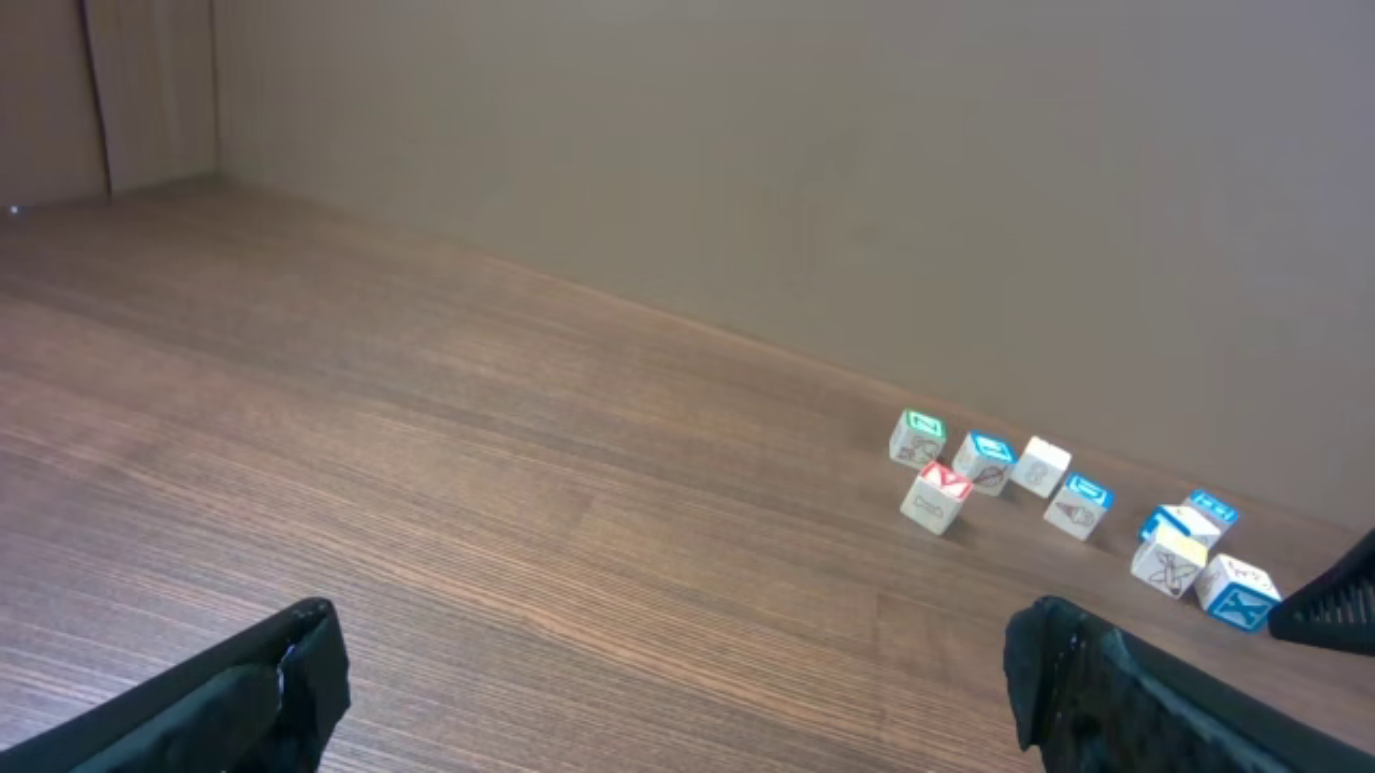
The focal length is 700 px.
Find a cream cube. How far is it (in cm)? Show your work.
Location: (1171, 557)
Edge pixels: (1152, 584), (1185, 536)
Size in the image = sqrt((1185 - 1152)**2 + (584 - 536)**2) = 58 px
Actual size ~ 3.7 cm
Distance from the camera = focal length * actual size / size in the image = 700 * 3.7 / 58 = 44.7 cm
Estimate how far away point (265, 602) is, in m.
0.276
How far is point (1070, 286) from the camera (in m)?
0.562
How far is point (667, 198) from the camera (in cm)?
59.2
